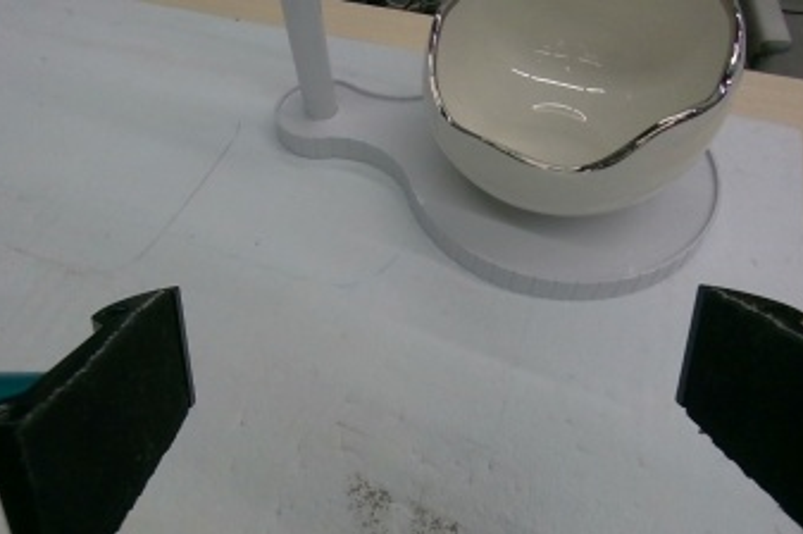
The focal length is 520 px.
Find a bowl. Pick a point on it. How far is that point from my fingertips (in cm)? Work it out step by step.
Where the fingertips would meet: pixel (419, 315), depth ≈ 11.2 cm
Bowl: pixel (582, 101), depth ≈ 27.8 cm
Forward = object depth - fingertip depth = 27.8 - 11.2 = 16.6 cm
Right of the fingertips ≈ 10.1 cm
Down from the fingertips ≈ -10.6 cm
Straight-line distance = √(forward² + right² + down²) = √(16.6² + 10.1² + (-10.6)²) = 22.1 cm
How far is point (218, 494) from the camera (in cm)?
21.4
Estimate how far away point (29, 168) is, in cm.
32.8
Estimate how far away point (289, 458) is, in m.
0.221
